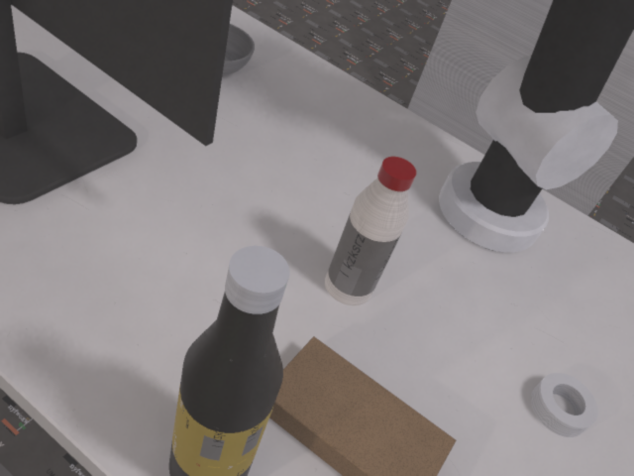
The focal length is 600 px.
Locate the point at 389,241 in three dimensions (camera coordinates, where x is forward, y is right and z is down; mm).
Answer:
(533, 64, 3)

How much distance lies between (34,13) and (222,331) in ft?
1.253

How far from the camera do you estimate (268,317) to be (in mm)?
306

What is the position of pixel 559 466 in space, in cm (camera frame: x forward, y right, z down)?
(52.6, 21.1, 19.9)

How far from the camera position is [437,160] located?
0.801 m

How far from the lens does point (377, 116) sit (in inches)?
33.03

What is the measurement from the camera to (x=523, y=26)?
1.605 metres

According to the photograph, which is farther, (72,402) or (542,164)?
(542,164)

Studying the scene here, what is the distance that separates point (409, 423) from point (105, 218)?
0.349 meters

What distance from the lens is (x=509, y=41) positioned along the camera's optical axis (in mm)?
1645

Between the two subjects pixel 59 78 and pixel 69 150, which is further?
pixel 59 78

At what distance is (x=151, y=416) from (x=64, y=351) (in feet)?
0.299

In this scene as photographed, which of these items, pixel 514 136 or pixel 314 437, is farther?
pixel 514 136

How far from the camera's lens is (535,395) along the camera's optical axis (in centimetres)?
56.2

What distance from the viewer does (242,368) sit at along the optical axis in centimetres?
32.6

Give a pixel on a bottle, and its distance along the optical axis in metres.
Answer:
[370,233], 0.525 metres

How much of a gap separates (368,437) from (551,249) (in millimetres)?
380

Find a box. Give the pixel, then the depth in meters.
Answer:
(355,418), 0.481 meters

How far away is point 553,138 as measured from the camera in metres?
0.584
